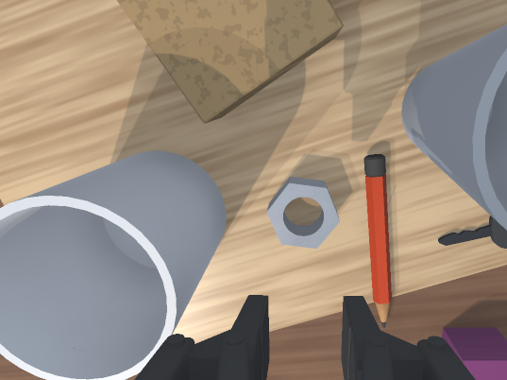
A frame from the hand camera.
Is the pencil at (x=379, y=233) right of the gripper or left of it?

right

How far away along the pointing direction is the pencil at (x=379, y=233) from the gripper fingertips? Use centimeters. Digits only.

8.1

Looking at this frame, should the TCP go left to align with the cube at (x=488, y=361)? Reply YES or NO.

NO

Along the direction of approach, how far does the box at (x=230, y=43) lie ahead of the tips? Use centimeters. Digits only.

4.6

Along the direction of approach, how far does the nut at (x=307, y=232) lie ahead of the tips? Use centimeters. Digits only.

7.9

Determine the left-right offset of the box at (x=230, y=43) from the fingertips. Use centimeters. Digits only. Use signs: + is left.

2.9

